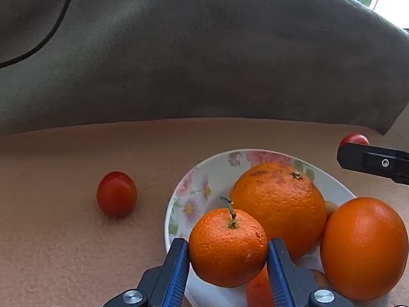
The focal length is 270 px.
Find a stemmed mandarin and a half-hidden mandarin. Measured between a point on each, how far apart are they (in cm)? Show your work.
Stemmed mandarin: at (227, 247), depth ≈ 10.5 cm
Half-hidden mandarin: at (259, 297), depth ≈ 14.1 cm
Difference in the image plane ≈ 4.4 cm
Depth difference = 14.1 - 10.5 = 3.6 cm
Straight-line distance = √(difference in the image plane² + depth difference²) = √(4.4² + 3.6²) = 5.7 cm
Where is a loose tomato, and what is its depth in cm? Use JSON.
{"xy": [117, 193], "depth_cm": 17.3}
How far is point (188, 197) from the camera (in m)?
0.186
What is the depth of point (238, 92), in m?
0.268
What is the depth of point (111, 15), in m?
0.161
